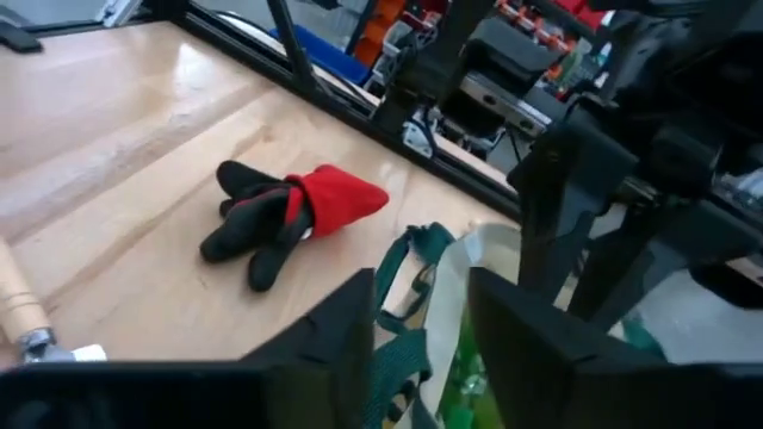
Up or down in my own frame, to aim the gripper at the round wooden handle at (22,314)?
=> down
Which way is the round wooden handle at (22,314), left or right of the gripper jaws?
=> left
